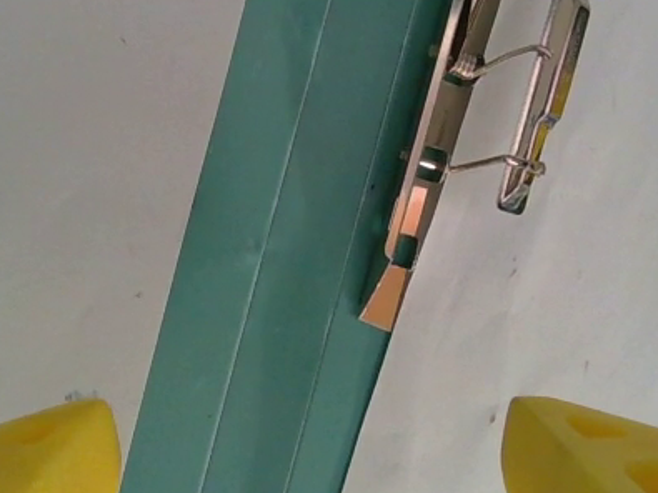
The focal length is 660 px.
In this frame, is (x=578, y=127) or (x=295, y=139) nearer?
(x=295, y=139)

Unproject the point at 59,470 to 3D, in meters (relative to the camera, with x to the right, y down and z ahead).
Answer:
(-0.031, 0.025, 0.075)

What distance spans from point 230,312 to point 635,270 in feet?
0.412

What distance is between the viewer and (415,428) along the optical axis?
180 mm

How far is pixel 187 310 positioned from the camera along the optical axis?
145 mm

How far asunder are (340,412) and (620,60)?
0.397ft

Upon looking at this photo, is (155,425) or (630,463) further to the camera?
(155,425)

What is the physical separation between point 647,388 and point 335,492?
0.360ft

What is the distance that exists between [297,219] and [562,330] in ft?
0.300

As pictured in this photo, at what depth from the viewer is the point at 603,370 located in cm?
20.6

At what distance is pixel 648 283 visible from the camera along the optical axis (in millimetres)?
205

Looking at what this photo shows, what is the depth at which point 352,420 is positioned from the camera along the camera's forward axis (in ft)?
0.560

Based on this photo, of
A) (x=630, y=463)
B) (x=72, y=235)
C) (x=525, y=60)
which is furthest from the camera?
(x=525, y=60)

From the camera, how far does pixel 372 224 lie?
159mm

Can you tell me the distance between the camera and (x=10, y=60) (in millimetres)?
117

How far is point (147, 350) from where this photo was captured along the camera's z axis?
143mm

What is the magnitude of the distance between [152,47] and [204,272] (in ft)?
0.162

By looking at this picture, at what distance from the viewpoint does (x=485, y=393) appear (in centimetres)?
18.8

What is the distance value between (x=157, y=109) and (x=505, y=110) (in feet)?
0.289

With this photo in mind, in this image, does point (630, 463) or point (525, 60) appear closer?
point (630, 463)

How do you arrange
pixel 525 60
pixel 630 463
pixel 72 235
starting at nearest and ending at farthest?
pixel 630 463
pixel 72 235
pixel 525 60

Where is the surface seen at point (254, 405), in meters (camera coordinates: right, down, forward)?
(-0.018, 0.037, 0.158)

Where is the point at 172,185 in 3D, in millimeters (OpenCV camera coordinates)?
(-33, -13, 137)
